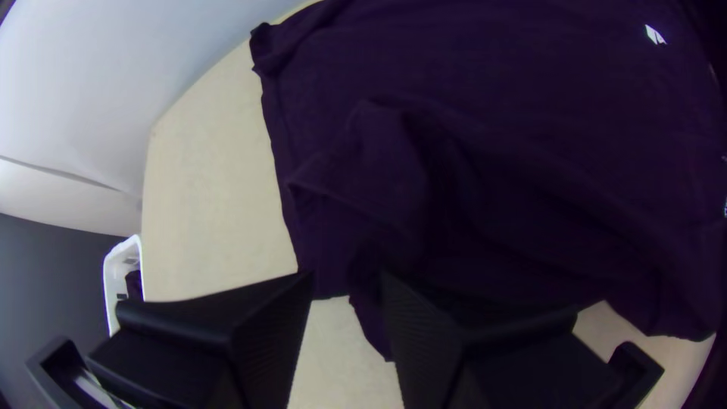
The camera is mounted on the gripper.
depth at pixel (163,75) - 32 cm.
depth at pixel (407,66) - 17 cm.
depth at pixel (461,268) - 13 cm.
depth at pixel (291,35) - 21 cm.
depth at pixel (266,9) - 28 cm.
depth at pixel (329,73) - 20 cm.
